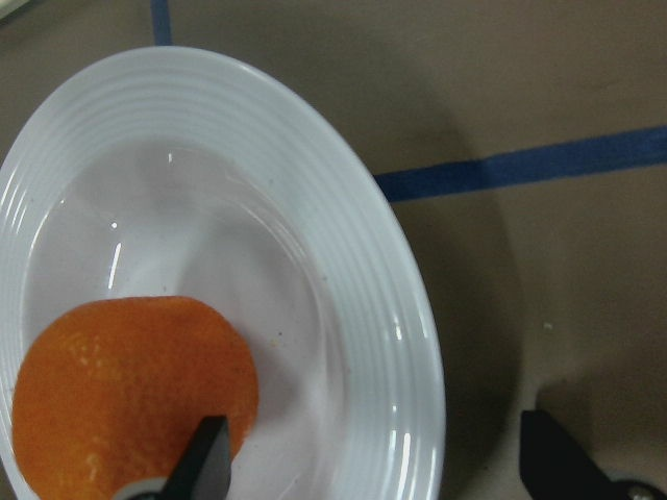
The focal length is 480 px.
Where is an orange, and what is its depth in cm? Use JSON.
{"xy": [119, 382], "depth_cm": 13.5}
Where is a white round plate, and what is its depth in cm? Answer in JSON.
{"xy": [172, 172], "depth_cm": 18.0}
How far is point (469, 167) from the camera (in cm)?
14.9
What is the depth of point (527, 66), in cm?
13.9
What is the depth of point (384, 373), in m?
0.136
